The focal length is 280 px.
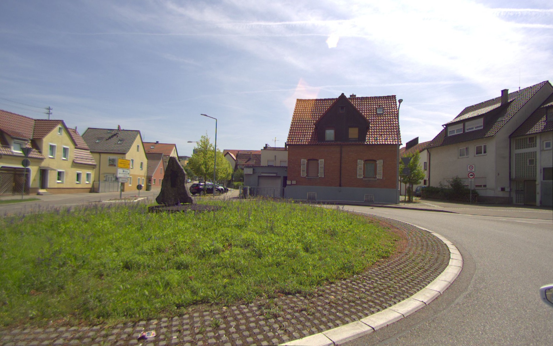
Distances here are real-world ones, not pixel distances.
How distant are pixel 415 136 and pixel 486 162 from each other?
2340 centimetres

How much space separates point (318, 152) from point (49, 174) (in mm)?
27329

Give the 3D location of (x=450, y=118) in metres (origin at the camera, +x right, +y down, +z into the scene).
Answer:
(20.81, -6.56, 34.35)

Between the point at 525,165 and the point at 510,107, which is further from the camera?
the point at 510,107

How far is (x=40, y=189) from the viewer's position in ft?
91.8

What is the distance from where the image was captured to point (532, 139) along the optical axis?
997 inches

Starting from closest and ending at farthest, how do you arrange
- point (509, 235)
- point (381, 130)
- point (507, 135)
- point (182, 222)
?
1. point (182, 222)
2. point (509, 235)
3. point (381, 130)
4. point (507, 135)

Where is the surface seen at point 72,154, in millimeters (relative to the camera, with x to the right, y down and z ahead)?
(-23449, -2258, 32307)

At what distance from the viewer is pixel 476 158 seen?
28.6m

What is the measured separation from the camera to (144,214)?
756 cm

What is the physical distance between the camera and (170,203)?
869cm

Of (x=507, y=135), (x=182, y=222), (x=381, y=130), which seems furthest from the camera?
(x=507, y=135)

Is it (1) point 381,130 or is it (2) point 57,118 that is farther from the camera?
(2) point 57,118

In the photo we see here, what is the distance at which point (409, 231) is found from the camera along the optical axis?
7650 mm

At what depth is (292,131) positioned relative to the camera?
85.9 feet

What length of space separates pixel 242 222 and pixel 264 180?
22.0m

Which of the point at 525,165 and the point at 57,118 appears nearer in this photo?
the point at 525,165

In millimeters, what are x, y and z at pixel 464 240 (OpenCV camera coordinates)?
(4549, 1547, 6955)

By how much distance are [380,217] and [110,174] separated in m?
41.6

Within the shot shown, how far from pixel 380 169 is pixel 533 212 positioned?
9763 mm

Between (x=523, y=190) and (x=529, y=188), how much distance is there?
75 cm

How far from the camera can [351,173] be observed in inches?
945

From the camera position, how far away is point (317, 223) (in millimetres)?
7079
